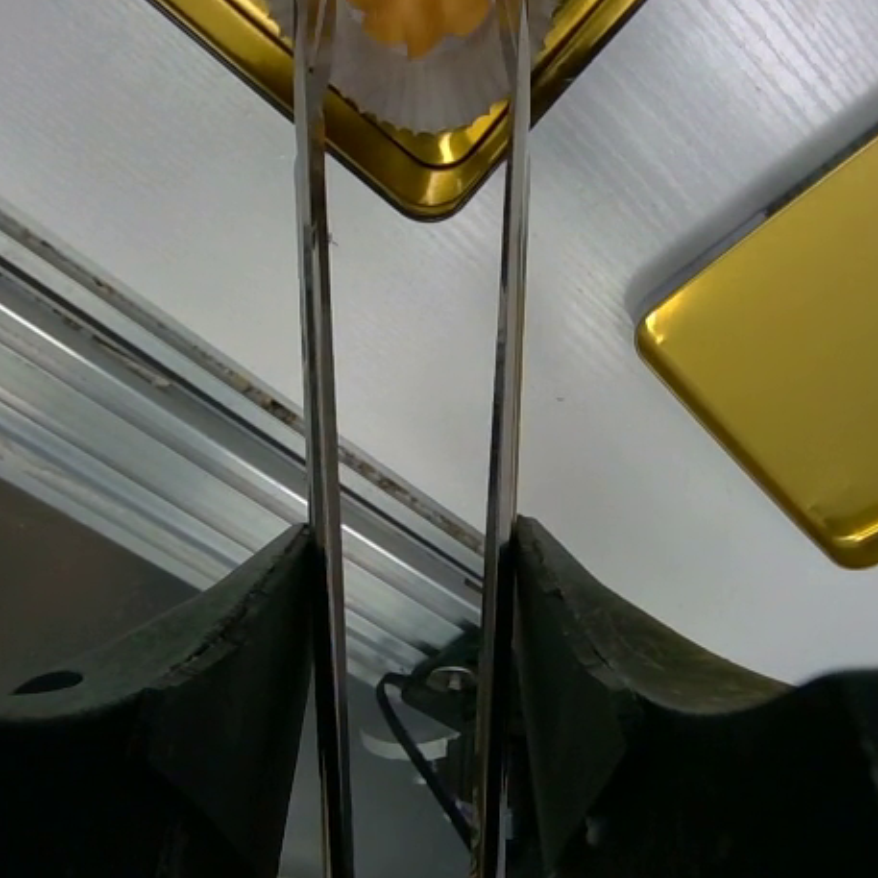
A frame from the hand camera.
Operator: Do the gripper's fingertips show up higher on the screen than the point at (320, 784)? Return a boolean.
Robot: true
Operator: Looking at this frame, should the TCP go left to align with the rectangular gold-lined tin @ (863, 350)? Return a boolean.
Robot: false
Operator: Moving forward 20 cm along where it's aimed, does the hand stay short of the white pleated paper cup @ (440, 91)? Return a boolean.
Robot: false
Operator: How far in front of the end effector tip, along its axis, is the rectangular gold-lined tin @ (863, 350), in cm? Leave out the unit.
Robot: 13.3
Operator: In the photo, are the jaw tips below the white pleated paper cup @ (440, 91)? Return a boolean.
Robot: true
